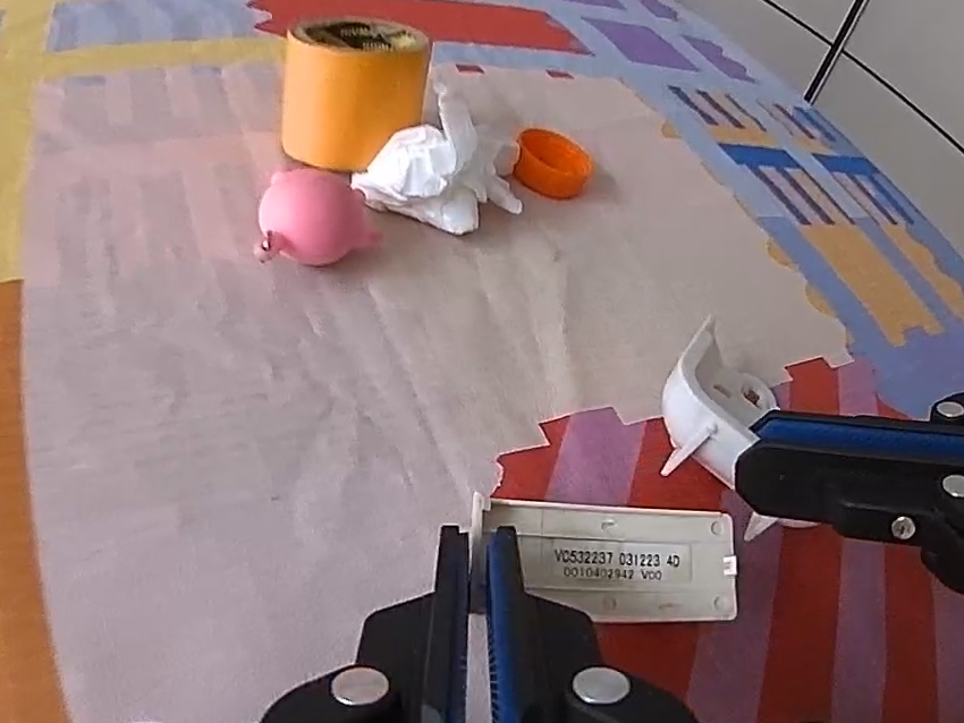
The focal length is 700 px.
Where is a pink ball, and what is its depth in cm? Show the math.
Position in the image: (312, 218)
Edges: (258, 216), (368, 219)
Size in the image = sqrt((368 - 258)^2 + (219 - 216)^2) = 110 px
Real size: about 3.0 cm
Depth = focal length * real size / size in the image = 700 * 3.0 / 110 = 19.1 cm
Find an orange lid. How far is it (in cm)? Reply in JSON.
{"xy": [551, 162], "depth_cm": 25.3}
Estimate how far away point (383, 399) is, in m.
0.169
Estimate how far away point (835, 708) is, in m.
0.146
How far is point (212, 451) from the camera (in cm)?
14.7
